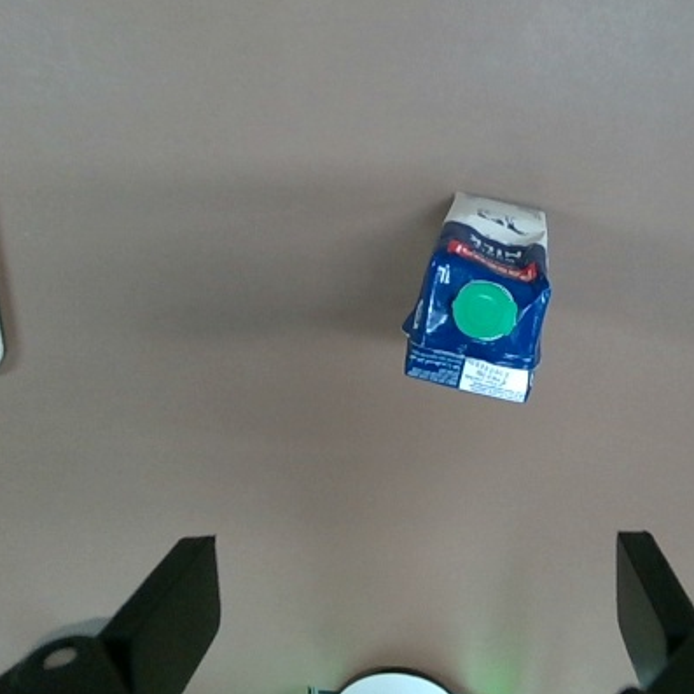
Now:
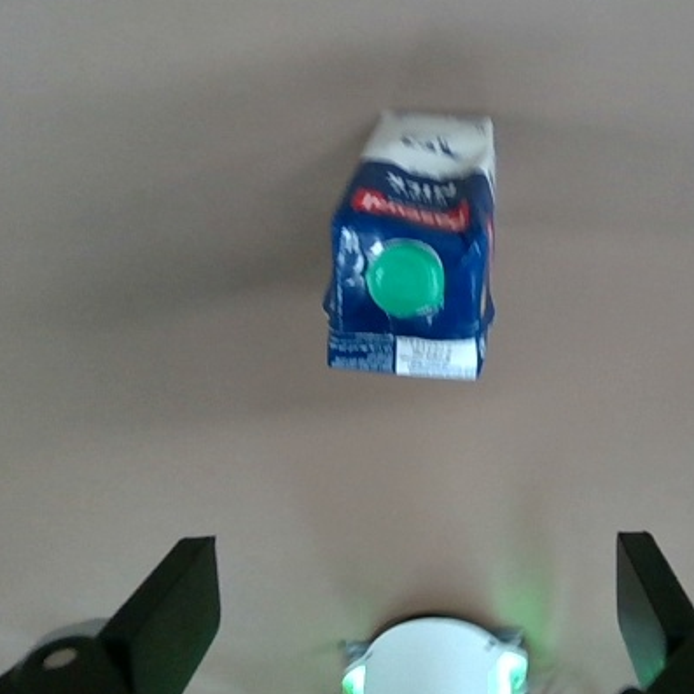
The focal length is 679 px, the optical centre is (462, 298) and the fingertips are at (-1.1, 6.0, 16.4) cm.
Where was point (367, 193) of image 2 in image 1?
[457, 243]
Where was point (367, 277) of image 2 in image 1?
[453, 304]
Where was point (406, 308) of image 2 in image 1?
[481, 333]
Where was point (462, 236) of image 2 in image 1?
[531, 286]
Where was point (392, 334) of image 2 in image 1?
[463, 355]
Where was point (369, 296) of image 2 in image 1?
[453, 319]
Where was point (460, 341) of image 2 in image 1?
[517, 370]
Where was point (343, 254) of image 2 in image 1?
[437, 283]
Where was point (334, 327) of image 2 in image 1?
[417, 342]
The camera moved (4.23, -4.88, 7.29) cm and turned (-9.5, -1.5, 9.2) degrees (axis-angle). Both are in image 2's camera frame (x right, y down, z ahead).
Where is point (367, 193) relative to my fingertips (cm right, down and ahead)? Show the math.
Match in image 1: (457, 243)
Lens distortion: small
Without the rotation = (457, 243) rotated by (9.5, 1.5, -9.2) degrees = (457, 128)
Parallax in x = 457 - 367 = 90 px
Pixels from centre = 457 - 462 = -5 px
Depth = (focal length * move right - pixels from centre * move ahead) / parallax = (679 * 4.23 - (-5) * 7.29) / 90 = (2872.17 - (-36.45)) / 90 = 2908.62 / 90 = 32.3 cm
Right of the camera = (x - centre x) * depth / focal length = (367 - 462) * 32.3 / 679 = -4.5 cm
Down from the camera = (y - centre y) * depth / focal length = (193 - 298) * 32.3 / 679 = -5.0 cm
Offset = (right, down, depth) - fingertips = (-4.5, -5.0, 32.3) - (-1.1, 6.0, 16.4) = (-3.4, -11.0, 15.9) cm
If I closed now, would that point be between the fingertips? no
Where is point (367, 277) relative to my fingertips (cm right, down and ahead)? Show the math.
Match in image 1: (453, 304)
Lens distortion: small
Without the rotation = (453, 304) rotated by (9.5, 1.5, -9.2) degrees = (463, 191)
Parallax in x = 463 - 367 = 96 px
Pixels from centre = 463 - 462 = 1 px
Depth = (focal length * move right - pixels from centre * move ahead) / parallax = (679 * 4.23 - 1 * 7.29) / 96 = (2872.17 - 7.29) / 96 = 2864.88 / 96 = 29.8 cm
Right of the camera = (x - centre x) * depth / focal length = (367 - 462) * 29.8 / 679 = -4.2 cm
Down from the camera = (y - centre y) * depth / focal length = (277 - 298) * 29.8 / 679 = -0.9 cm
Offset = (right, down, depth) - fingertips = (-4.2, -0.9, 29.8) - (-1.1, 6.0, 16.4) = (-3.1, -6.9, 13.4) cm
If I closed now, would that point be between the fingertips? no
